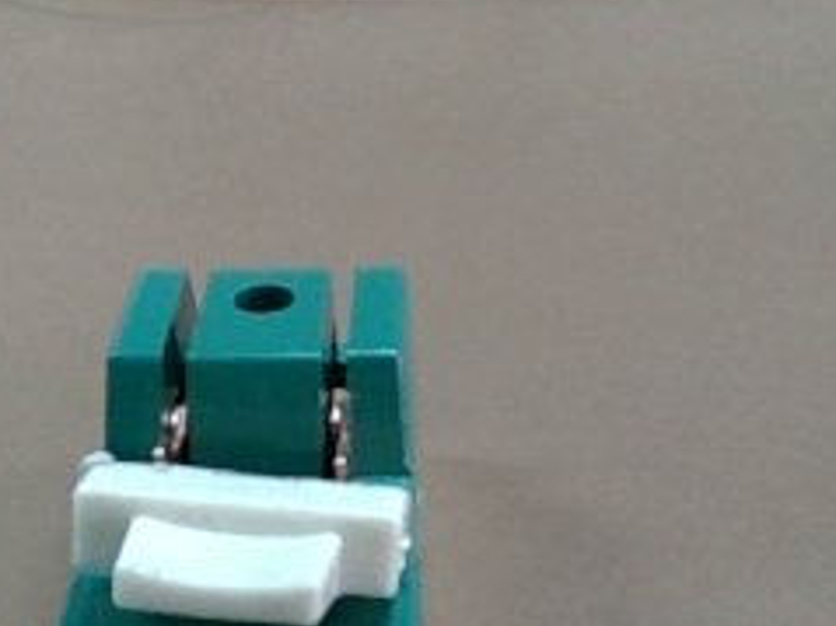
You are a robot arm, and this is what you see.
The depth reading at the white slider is 15 cm.
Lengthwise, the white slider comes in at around 4 cm.
